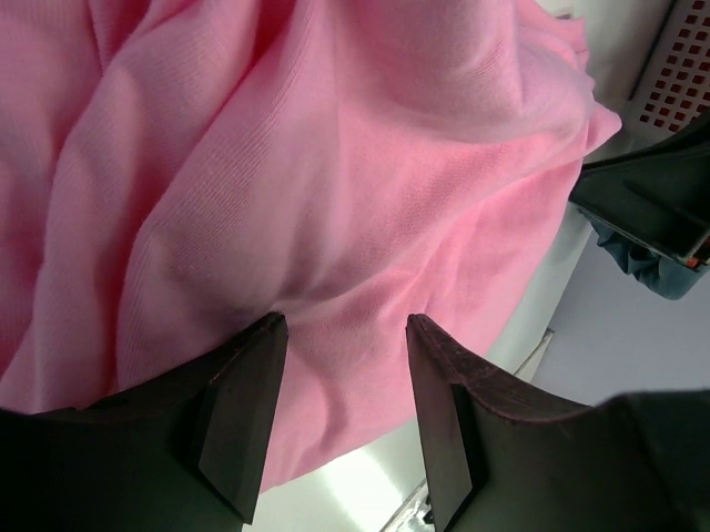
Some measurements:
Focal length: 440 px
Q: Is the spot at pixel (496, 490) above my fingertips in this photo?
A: No.
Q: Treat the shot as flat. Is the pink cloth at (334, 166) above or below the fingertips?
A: In the shot, the pink cloth at (334, 166) is above the fingertips.
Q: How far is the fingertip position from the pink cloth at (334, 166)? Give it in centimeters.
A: The fingertips are 5.5 centimeters from the pink cloth at (334, 166).
